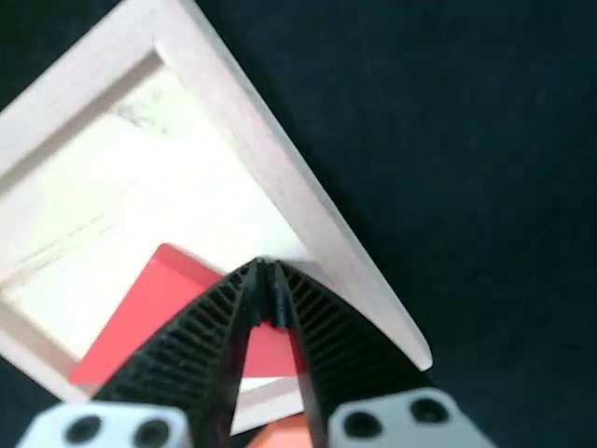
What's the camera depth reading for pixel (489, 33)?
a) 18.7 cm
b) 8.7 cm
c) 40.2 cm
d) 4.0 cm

b) 8.7 cm

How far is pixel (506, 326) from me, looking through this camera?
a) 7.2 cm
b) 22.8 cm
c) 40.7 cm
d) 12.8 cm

d) 12.8 cm

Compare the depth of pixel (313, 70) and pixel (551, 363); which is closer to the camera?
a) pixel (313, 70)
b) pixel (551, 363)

a) pixel (313, 70)

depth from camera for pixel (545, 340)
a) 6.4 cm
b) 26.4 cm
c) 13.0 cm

c) 13.0 cm

